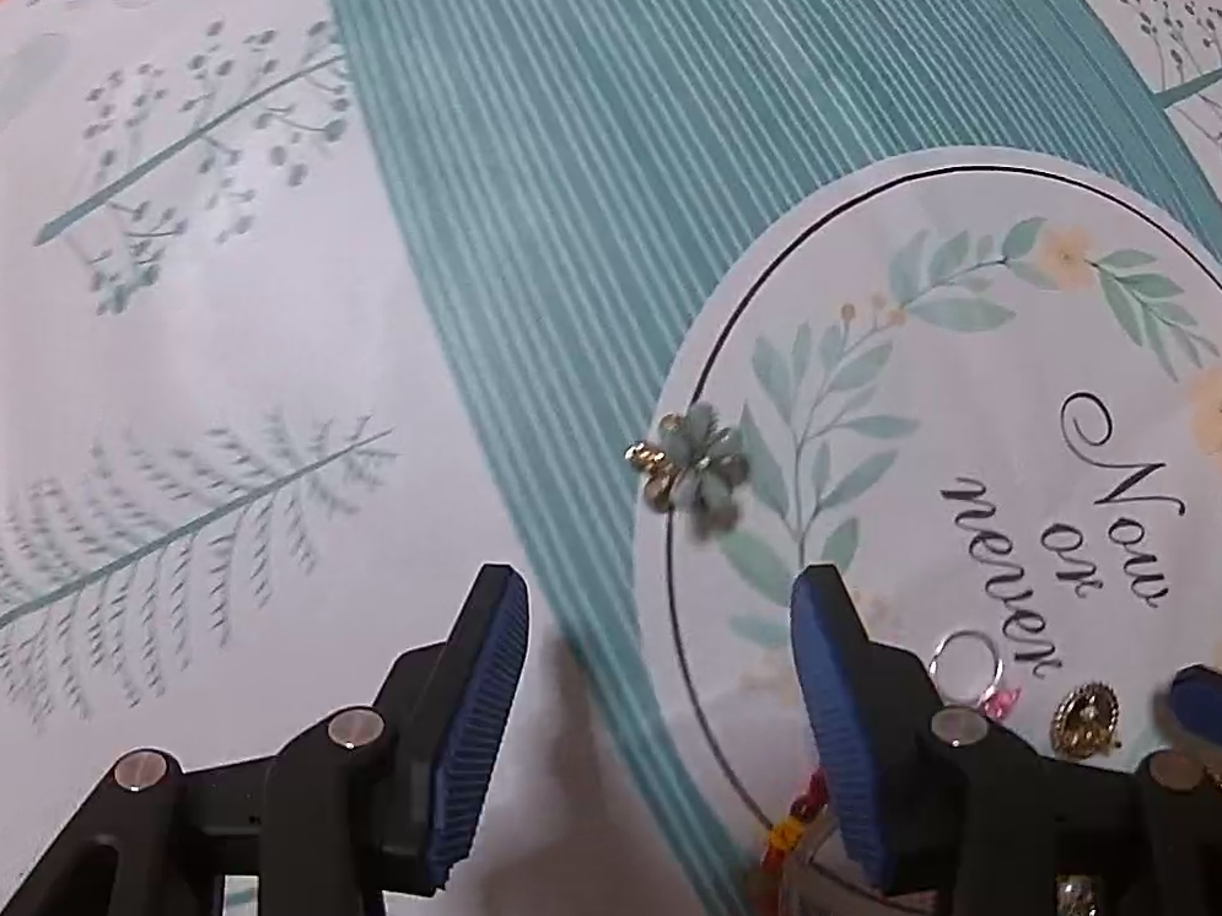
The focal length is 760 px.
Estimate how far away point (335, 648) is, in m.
0.14
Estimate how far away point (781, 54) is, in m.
0.19
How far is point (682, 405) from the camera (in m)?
0.16
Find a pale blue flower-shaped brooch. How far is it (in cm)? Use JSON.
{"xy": [692, 462], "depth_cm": 15.6}
